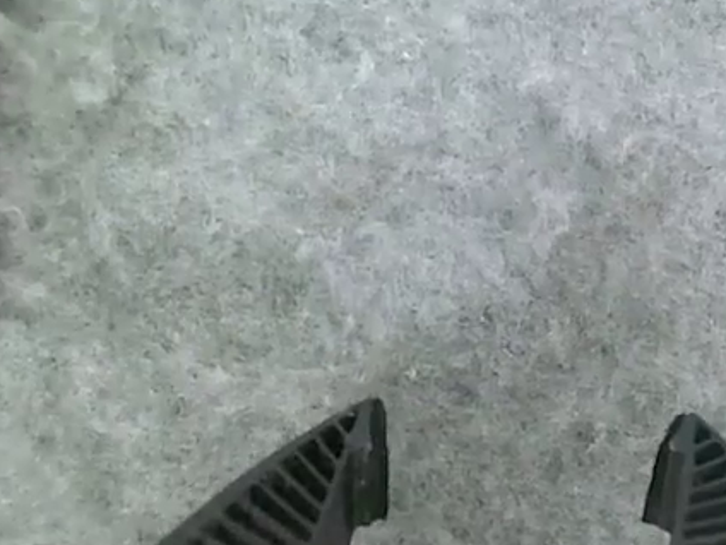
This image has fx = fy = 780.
Tell me the distance from the camera to point (298, 218). (Unit: mm)
Answer: 174
Where along the depth axis is point (576, 329), counting from the camera (mm)?
Answer: 176
How far from the camera would you say point (125, 71) is (mm)?
Answer: 179
Is point (43, 62) more in the foreground than point (19, 515)?
Answer: no
What's the distance from my viewpoint to point (261, 220) (mm)?
Answer: 173
how far away is point (464, 410) from the camera in this shot
(Unit: mm)
Answer: 166
